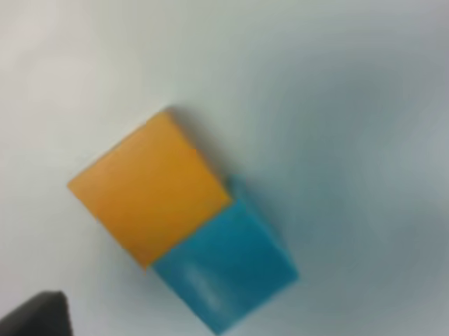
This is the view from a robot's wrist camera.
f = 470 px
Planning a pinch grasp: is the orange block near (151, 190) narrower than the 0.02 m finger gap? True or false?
False.
